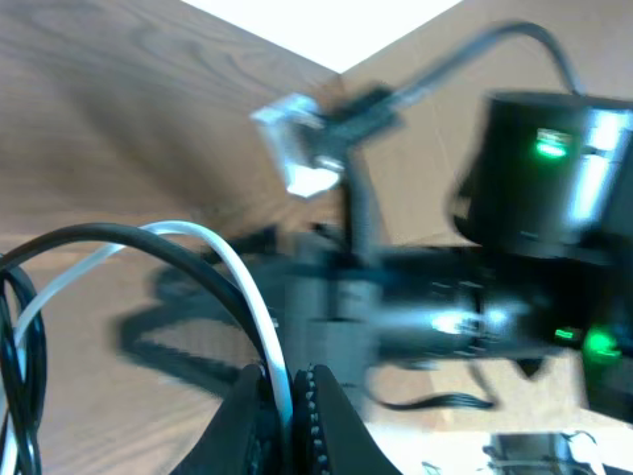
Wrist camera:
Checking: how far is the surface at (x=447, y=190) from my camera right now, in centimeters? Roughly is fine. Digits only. 88
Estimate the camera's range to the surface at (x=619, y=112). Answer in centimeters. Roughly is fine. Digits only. 16
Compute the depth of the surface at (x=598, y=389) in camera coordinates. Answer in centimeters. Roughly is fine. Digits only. 18
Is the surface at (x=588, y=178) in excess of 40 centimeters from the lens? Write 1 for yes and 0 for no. 0
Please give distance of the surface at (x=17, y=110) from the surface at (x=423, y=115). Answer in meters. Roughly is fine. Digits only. 0.73
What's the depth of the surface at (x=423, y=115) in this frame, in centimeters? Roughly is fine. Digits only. 89
